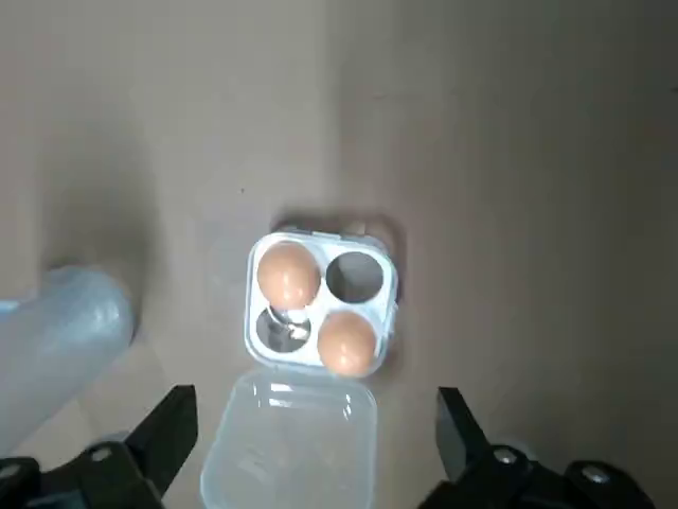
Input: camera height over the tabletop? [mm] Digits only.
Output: 302
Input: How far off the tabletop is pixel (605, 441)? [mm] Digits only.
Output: 0
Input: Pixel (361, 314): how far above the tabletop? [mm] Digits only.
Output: 29
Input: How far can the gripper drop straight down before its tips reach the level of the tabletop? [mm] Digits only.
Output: 169
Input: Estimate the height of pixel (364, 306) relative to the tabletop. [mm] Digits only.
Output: 27
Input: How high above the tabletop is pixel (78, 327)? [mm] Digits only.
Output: 56
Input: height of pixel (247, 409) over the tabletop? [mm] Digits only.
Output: 56
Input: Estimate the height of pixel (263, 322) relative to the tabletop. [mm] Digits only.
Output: 21
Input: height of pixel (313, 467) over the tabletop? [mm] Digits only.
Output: 94
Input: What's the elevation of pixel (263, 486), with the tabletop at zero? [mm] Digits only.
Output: 111
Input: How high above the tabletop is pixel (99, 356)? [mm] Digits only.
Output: 44
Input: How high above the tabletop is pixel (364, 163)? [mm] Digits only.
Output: 0
